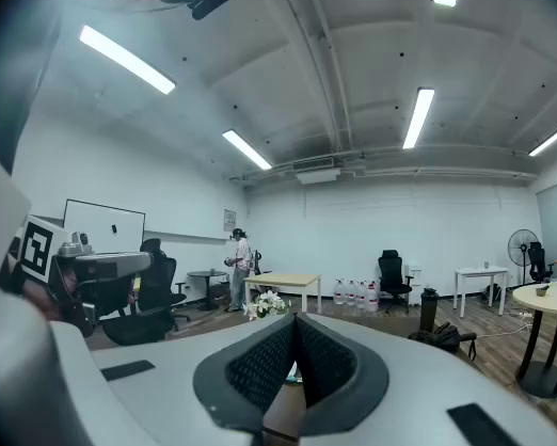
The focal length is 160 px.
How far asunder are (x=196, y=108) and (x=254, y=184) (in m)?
2.736

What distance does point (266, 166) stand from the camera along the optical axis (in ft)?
10.565

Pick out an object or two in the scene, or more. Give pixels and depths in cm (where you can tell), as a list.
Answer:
- person (239, 267): 290.4 cm
- pouch (290, 372)

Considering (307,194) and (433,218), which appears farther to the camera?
(307,194)

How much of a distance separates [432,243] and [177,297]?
16.051 ft

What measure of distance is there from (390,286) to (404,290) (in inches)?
12.69

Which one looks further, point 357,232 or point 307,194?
point 307,194

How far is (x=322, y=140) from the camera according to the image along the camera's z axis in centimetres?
322.4

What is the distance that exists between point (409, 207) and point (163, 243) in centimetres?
506.1

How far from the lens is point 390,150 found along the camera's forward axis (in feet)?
9.459

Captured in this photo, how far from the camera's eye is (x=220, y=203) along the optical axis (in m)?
3.998

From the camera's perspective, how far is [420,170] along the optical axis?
8.251 ft

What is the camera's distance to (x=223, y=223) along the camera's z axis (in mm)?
4044

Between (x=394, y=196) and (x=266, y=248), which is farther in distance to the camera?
(x=266, y=248)

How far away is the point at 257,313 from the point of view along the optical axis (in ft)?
2.375

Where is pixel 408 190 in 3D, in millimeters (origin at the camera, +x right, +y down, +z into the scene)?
(2888, -798, 2943)

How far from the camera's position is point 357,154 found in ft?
10.252

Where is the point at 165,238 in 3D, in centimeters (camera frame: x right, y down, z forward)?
(-213.1, 25.6, 276.0)
